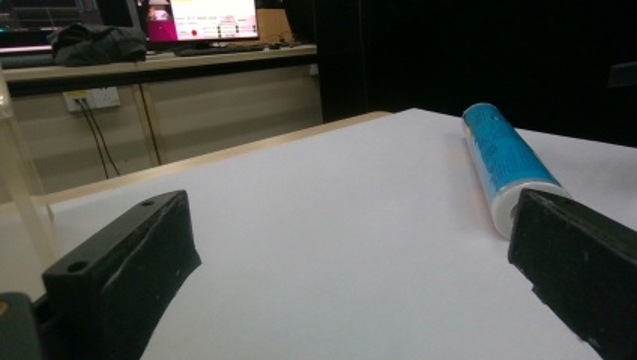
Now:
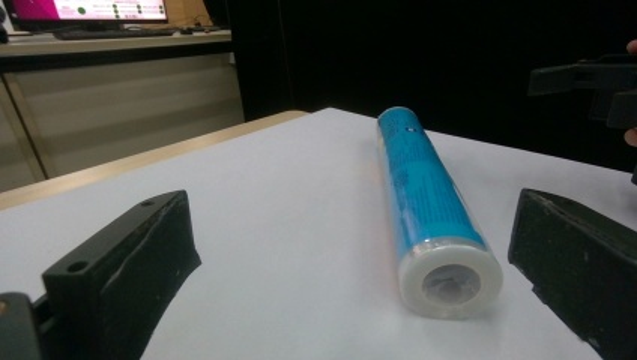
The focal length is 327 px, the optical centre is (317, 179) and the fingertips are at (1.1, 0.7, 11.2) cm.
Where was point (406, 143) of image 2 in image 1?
[493, 127]
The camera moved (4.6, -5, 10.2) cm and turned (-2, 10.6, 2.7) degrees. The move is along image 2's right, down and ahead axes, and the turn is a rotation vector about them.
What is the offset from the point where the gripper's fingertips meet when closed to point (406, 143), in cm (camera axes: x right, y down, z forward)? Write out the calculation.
Match in image 1: (493, 127)
Lens distortion: small
Corrected for the turn = (493, 127) rotated by (2, -10.6, -2.7) degrees = (419, 113)
Disparity in y = 113 - 143 = -30 px
Pixels from centre = 113 - 179 = -66 px
Depth = (focal length * move down - pixels from centre * move ahead) / disparity = (327 * (-5) - (-66) * 10.2) / (-30) = (-1635 - (-673.2)) / (-30) = -961.8 / (-30) = 32.1 cm
Right of the camera = (x - centre x) * depth / focal length = (406 - 317) * 32.1 / 327 = 8.7 cm
Down from the camera = (y - centre y) * depth / focal length = (143 - 179) * 32.1 / 327 = -3.5 cm
From the fingertips = (right, down, depth) - fingertips = (8.7, -3.5, 32.1) - (1.1, 0.7, 11.2) = (7.6, -4.2, 20.9) cm
Is that point where the fingertips would close? no
